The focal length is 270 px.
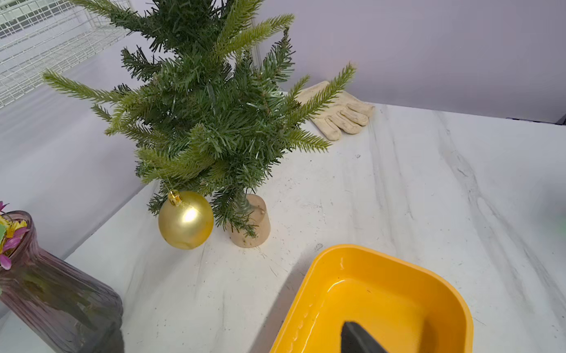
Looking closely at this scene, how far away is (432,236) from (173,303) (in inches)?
16.08

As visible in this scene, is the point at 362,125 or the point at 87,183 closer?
the point at 87,183

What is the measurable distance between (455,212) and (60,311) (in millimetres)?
586

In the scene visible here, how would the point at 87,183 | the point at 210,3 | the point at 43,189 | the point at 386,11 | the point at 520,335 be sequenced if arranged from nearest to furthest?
the point at 210,3
the point at 520,335
the point at 43,189
the point at 87,183
the point at 386,11

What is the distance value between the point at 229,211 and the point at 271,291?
165 millimetres

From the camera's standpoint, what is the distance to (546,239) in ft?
1.435

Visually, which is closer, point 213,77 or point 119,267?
point 213,77

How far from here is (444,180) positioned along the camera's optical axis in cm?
53.0

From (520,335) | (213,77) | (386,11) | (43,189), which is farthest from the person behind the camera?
(386,11)

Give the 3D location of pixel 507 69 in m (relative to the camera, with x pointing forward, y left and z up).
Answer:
(0.633, -0.433, 0.196)

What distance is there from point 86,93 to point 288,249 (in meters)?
0.352

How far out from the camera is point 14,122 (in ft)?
1.314

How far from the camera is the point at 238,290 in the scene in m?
0.419

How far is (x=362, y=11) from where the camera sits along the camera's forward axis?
690 mm

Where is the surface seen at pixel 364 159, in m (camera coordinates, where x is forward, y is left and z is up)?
(0.593, -0.158, 0.031)

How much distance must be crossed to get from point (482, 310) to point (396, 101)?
52.4cm

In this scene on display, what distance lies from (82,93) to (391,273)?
1.321ft

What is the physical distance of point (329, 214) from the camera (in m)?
0.506

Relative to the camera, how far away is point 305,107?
1.051 ft

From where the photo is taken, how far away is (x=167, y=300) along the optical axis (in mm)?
417

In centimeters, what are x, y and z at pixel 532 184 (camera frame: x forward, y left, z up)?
(50.5, -38.1, -1.3)

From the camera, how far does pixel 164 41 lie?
11.01 inches

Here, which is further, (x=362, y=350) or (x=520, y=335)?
(x=520, y=335)
